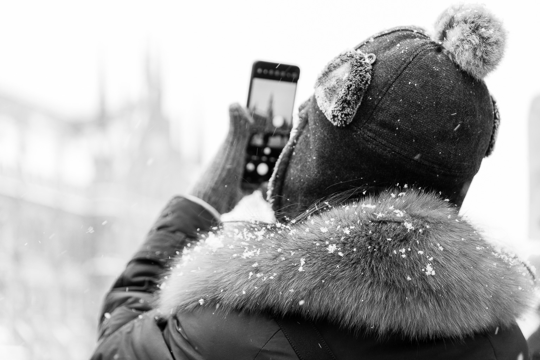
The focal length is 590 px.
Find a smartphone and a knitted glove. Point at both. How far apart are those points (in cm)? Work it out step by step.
Smartphone: pixel (270, 116), depth: about 75.8 cm
Knitted glove: pixel (226, 165), depth: about 71.3 cm
Difference across the image: about 8.3 cm
Depth difference = 75.8 - 71.3 = 4.5 cm
Straight-line distance = sqrt(difference across the image^2 + depth difference^2) = sqrt(8.3^2 + 4.5^2) = 9.4 cm
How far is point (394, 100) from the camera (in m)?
0.521
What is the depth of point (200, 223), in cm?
67.8
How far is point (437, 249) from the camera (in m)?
0.470
